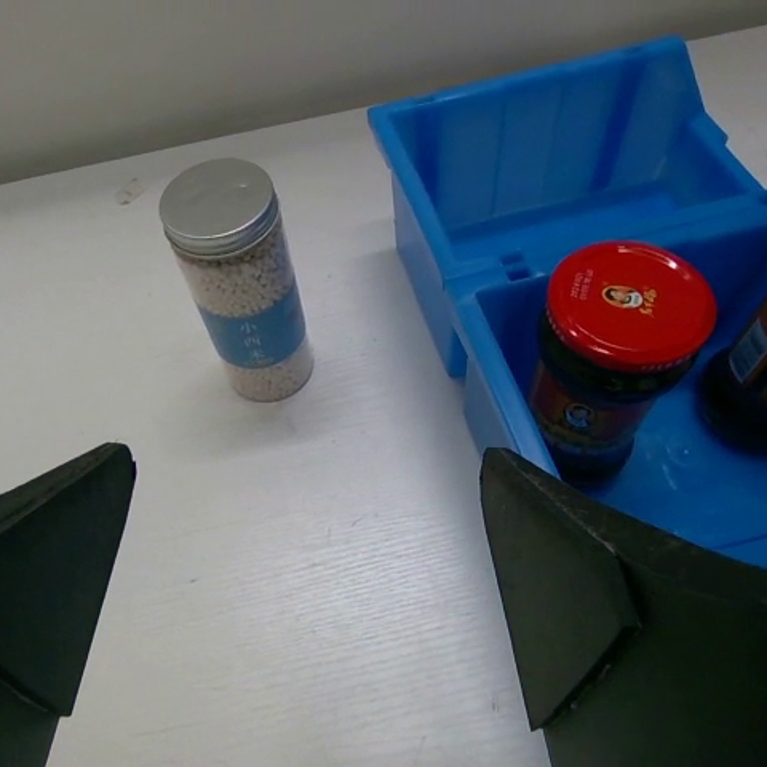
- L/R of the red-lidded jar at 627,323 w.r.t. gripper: Right
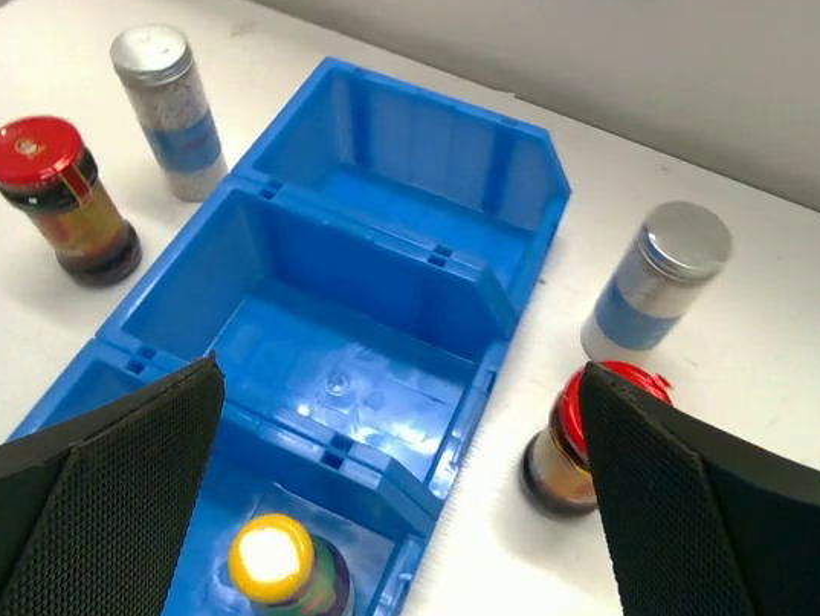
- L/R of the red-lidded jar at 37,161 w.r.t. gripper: Left
